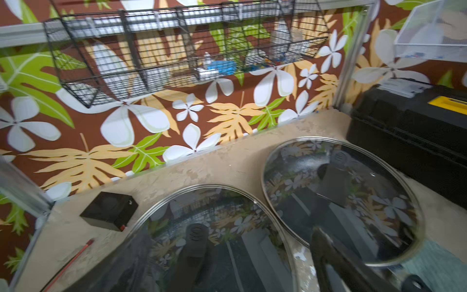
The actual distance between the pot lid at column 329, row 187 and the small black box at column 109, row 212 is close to 48 cm.
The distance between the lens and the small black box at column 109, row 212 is 40 cm.
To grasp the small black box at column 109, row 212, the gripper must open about 11 cm.
